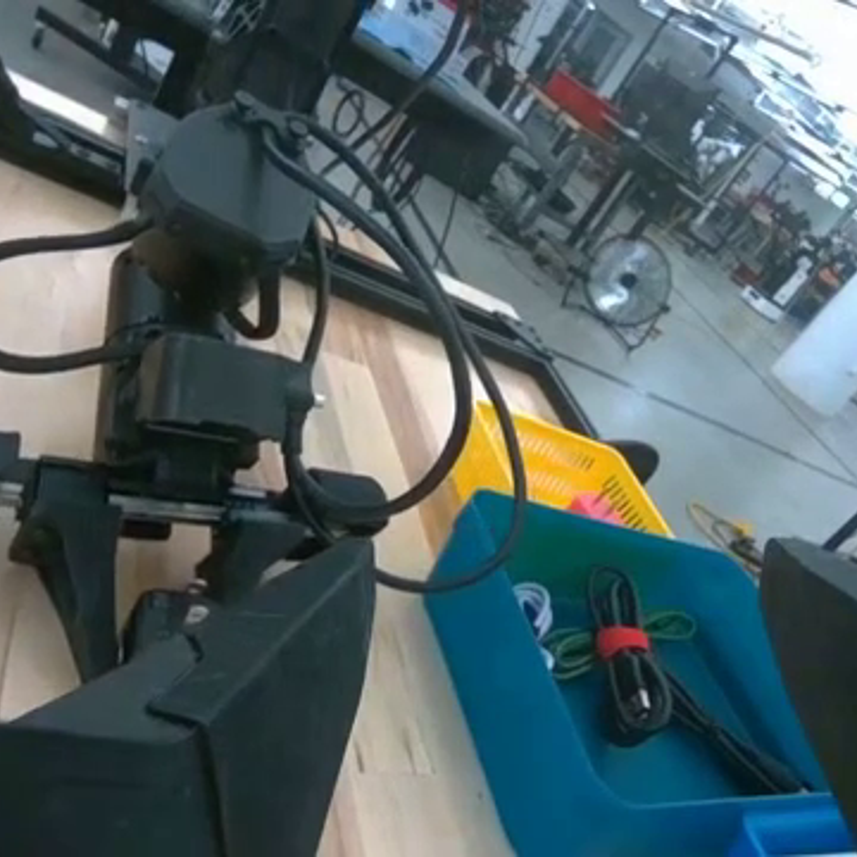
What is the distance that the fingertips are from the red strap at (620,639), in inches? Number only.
14
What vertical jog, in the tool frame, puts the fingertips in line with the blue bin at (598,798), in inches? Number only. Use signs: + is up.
-8
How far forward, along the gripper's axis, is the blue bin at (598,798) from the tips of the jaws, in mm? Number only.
145
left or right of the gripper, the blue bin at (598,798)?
right
